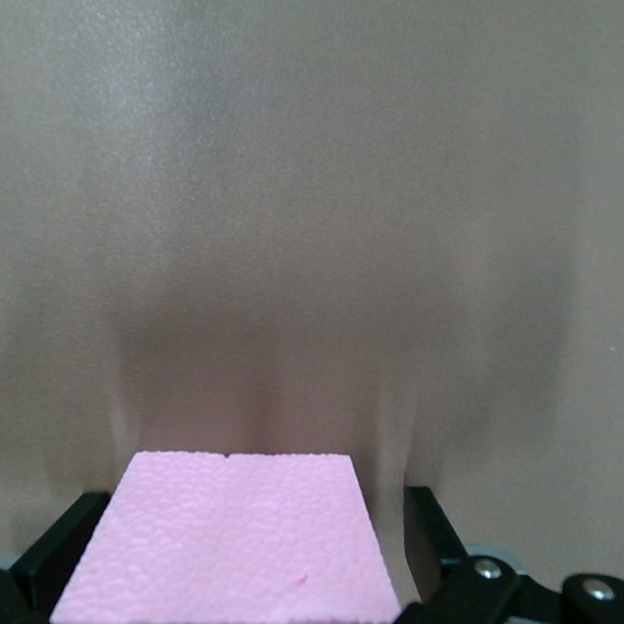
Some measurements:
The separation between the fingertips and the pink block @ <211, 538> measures 6 cm.
